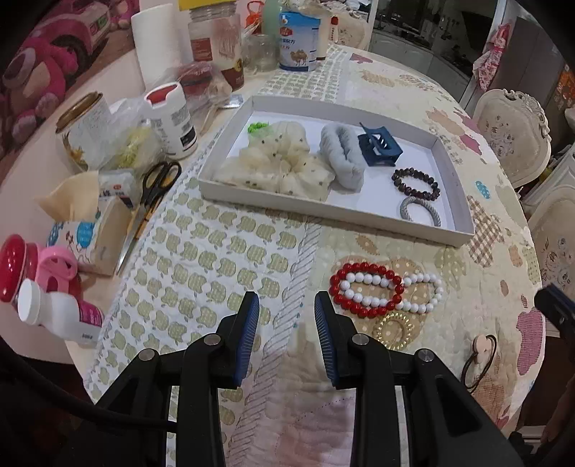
1. Work out how far the grey scrunchie at (341, 155) is from point (392, 242). Give it in meters.
0.112
2. For the white tray at (323, 210) and point (261, 69), whose distance to the camera is larger?
point (261, 69)
3. what is distance of the cream scrunchie at (280, 162) to the camera
Give it in meters.
0.233
4. Range to point (392, 242), in meters?
0.229
